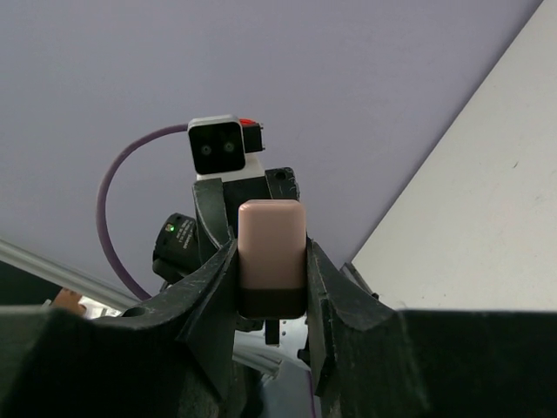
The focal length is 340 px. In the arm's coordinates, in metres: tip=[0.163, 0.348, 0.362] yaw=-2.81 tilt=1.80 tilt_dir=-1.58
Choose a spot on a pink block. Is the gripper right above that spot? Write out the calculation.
Pink block: pixel (271, 231)
Going straight down, the gripper lands: right of the image
Gap right in the image ≈ 0.015 m (as if seen from straight overhead; perspective puts the point's pixel left of the landing spot)
Gap up in the image ≈ -0.014 m
Image right, in the arm's axes = (cos(yaw), sin(yaw)) = (cos(-2.81), sin(-2.81)) = (-0.946, -0.326)
Image up, in the arm's axes = (-sin(yaw), cos(yaw)) = (0.326, -0.946)
Move = gap right × image right + gap up × image up = 0.015 × (-0.946, -0.326) + (-0.014) × (0.326, -0.946) = (-0.019, 0.008) m
Goal = tip + move = (0.163, 0.348) + (-0.019, 0.008) = (0.144, 0.356) m
Distance to move = √((-0.019)² + 0.008²) = 0.021 m
Lined up (within 0.02 m)? 0.021 ≥ 0.02, so no
